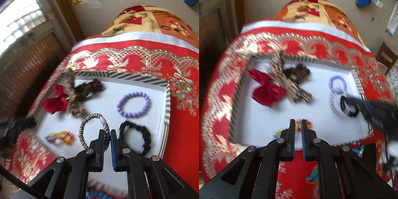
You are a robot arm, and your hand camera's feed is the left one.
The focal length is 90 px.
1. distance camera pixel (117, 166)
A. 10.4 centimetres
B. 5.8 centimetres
B.
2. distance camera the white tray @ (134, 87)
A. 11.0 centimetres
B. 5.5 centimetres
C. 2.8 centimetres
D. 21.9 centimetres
D.
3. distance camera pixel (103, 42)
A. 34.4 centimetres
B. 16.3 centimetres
A.
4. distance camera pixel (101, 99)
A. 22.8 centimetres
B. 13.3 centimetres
A.
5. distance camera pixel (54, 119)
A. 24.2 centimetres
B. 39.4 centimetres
A.
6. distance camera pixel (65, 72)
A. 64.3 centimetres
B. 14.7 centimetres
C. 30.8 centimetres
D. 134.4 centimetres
C.
